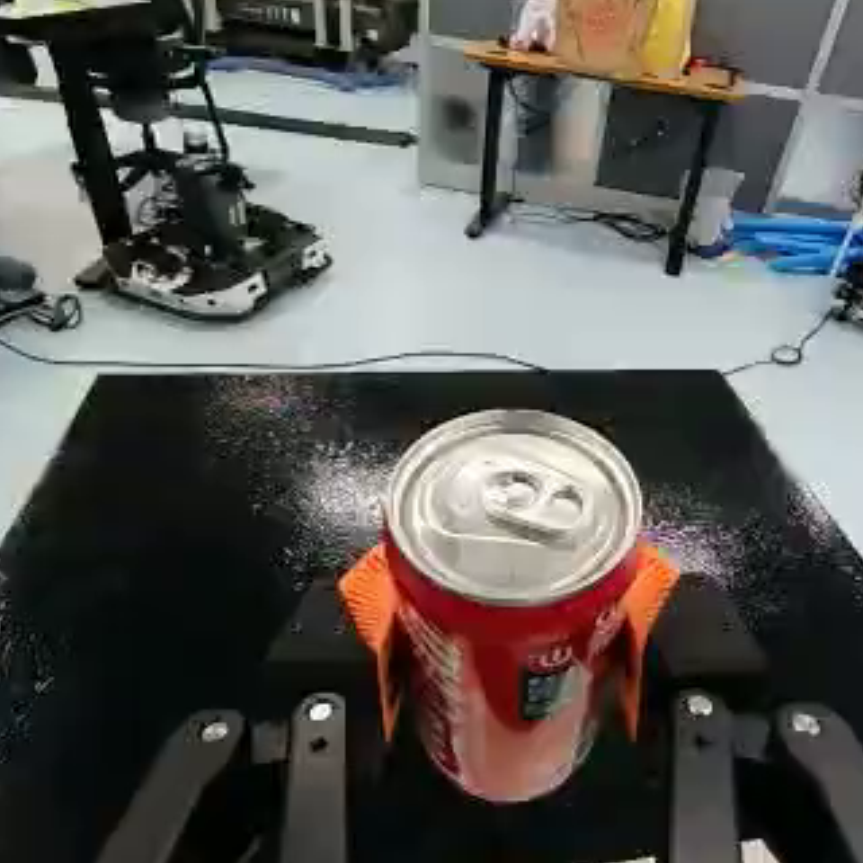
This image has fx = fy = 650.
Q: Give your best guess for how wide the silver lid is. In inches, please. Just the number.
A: 2.1
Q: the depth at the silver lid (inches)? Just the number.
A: 5.5
